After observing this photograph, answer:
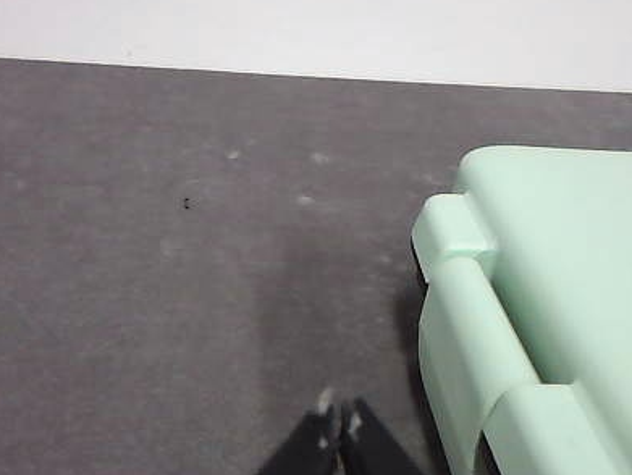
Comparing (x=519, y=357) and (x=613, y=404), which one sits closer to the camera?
(x=613, y=404)

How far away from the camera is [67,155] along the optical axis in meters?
0.502

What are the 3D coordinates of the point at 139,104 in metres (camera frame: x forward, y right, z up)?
(0.602, -0.142, 0.108)

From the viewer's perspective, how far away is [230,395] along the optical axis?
31.2 cm

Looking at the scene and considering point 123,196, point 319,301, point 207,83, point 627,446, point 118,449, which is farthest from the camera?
point 207,83

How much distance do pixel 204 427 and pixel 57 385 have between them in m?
0.066

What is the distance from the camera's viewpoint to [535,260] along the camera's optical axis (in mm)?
261

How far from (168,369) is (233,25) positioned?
0.434 metres

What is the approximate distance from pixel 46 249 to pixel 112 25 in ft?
1.088

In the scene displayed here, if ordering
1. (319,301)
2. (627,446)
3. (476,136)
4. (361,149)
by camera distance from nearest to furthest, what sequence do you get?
(627,446), (319,301), (361,149), (476,136)

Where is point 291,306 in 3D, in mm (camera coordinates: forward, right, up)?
(371, -12, -35)

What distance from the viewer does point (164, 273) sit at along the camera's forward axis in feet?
1.273

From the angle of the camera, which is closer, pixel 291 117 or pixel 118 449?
pixel 118 449

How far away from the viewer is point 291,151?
544 mm

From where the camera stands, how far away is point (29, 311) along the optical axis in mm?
351

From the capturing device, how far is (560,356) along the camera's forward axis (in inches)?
8.82

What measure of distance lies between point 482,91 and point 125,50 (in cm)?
33.7

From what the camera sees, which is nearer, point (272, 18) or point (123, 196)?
point (123, 196)

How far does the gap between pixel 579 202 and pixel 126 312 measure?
0.699ft

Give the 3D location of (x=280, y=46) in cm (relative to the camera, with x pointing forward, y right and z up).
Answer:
(69.1, -3.3, 17.9)

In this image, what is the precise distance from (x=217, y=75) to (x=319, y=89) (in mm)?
95

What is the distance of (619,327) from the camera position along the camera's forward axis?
223mm

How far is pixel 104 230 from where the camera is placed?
1.382ft
